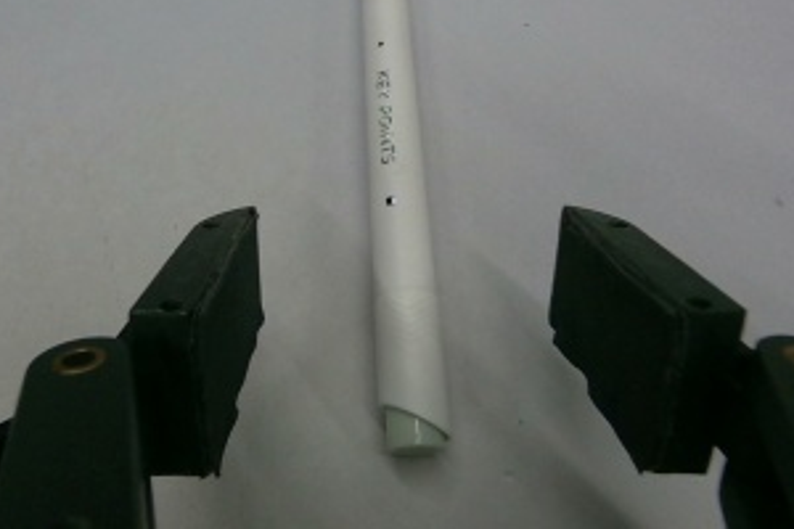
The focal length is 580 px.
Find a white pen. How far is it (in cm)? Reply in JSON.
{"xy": [408, 329], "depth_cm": 10.6}
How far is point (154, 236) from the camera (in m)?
0.131
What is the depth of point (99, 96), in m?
0.156
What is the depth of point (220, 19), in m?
0.171
